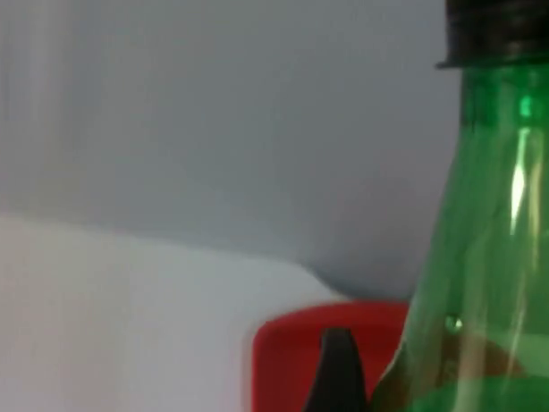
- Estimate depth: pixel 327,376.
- Maybe 9.1 cm.
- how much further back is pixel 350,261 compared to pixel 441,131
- Pixel 350,261 sits 13.6 cm further back.
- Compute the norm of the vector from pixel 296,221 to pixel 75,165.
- The distance is about 17.4 cm.
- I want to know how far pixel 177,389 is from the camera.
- Around 40.2 cm.
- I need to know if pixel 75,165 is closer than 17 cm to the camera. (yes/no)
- no
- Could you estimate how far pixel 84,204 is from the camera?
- The camera is 43.4 cm from pixel 84,204.
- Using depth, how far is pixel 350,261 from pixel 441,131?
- Roughly 17.3 cm.
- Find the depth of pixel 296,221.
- Maybe 44.9 cm.
